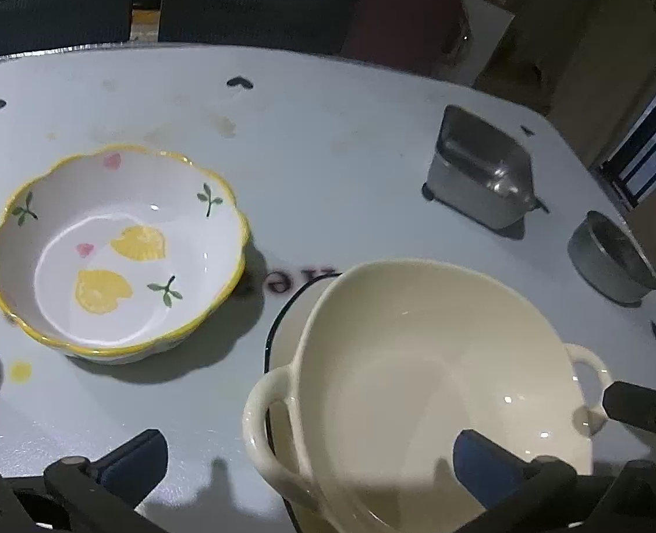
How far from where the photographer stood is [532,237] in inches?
16.39

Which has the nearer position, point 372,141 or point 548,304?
point 548,304

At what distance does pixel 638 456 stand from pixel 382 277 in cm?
30.1

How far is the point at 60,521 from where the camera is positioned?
0.240ft

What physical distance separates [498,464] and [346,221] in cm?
24.9

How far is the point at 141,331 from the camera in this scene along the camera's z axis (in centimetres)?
22.4

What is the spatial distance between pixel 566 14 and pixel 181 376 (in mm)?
3000

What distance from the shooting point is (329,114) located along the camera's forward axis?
0.430 meters

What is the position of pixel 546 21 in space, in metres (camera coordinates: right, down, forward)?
(1.357, -1.593, 2.180)

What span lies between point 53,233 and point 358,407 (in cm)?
21.3

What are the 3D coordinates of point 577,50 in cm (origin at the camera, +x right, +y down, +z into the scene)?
(156.5, -143.7, 219.7)

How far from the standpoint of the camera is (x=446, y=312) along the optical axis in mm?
243

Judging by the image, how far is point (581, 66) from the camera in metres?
2.197

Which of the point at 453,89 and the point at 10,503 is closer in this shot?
the point at 10,503

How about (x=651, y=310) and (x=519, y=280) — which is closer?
(x=519, y=280)

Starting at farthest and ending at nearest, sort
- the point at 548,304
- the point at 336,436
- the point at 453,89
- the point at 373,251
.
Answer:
the point at 453,89 > the point at 548,304 > the point at 373,251 > the point at 336,436

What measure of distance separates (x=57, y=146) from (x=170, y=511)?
293 millimetres

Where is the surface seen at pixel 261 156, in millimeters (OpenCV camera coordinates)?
(-54, -93, 356)

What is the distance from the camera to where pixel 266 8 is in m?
0.737

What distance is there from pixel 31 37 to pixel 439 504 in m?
0.940

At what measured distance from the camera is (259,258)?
289mm

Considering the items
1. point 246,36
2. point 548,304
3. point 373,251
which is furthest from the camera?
point 246,36

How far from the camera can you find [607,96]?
204.7cm
